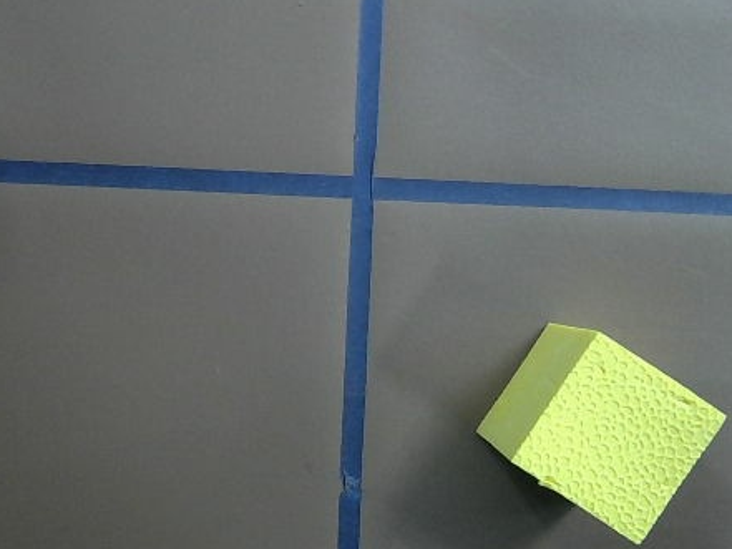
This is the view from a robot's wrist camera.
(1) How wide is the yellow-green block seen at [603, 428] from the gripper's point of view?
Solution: ~3.1 in
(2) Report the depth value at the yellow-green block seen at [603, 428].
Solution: ~11.5 in
